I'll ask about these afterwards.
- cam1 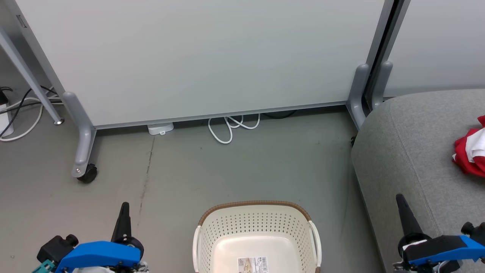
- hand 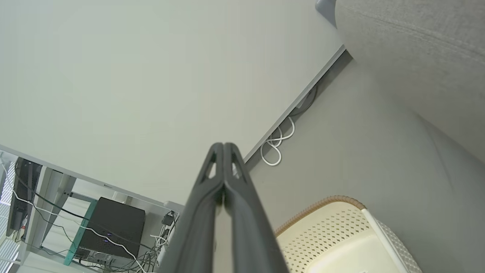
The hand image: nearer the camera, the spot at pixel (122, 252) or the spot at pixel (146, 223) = spot at pixel (122, 252)
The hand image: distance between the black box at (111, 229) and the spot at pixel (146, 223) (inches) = 12.5
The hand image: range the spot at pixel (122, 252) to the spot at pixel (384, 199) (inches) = 75.1
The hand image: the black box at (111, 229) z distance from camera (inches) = 70.6
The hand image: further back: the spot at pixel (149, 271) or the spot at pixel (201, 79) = spot at pixel (149, 271)
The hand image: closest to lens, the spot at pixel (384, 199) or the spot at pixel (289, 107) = spot at pixel (384, 199)
